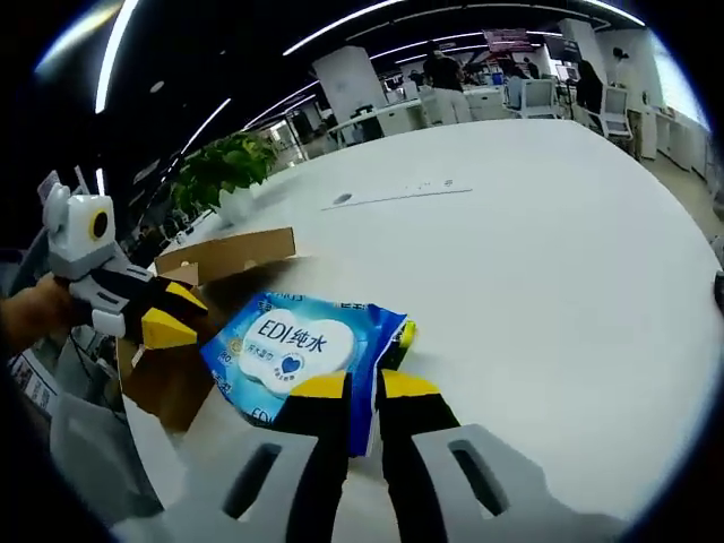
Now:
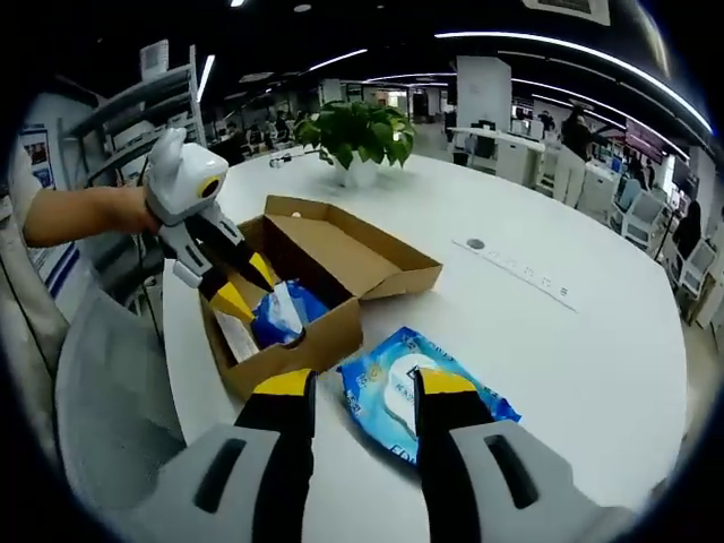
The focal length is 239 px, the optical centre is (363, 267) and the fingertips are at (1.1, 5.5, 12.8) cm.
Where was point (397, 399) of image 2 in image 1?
[250, 360]
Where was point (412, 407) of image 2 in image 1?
[264, 361]
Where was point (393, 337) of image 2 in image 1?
[247, 308]
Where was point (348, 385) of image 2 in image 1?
[211, 367]
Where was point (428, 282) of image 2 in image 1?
[284, 248]
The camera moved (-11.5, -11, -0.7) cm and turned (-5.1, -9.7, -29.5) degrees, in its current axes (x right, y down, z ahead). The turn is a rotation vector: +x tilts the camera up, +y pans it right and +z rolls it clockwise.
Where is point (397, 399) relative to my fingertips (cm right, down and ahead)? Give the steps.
Same point in image 1: (250, 360)
Lens distortion: too large to triangulate
Estimated depth ≈ 19.5 cm
Right of the camera ≈ 3.2 cm
Down from the camera ≈ 12.3 cm
From the fingertips = (right, down, depth) - fingertips = (3.2, 12.3, 19.5) - (1.1, 5.5, 12.8) = (2.1, 6.8, 6.7) cm
Is that point where the fingertips would close? no
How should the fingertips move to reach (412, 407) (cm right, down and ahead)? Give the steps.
Same point in image 1: (264, 361)
Lens distortion: too large to triangulate
Estimated depth ≈ 18.7 cm
Right of the camera ≈ 4.5 cm
Down from the camera ≈ 12.8 cm
From the fingertips = (right, down, depth) - fingertips = (4.5, 12.8, 18.7) - (1.1, 5.5, 12.8) = (3.4, 7.3, 5.9) cm
Is that point where the fingertips would close? no
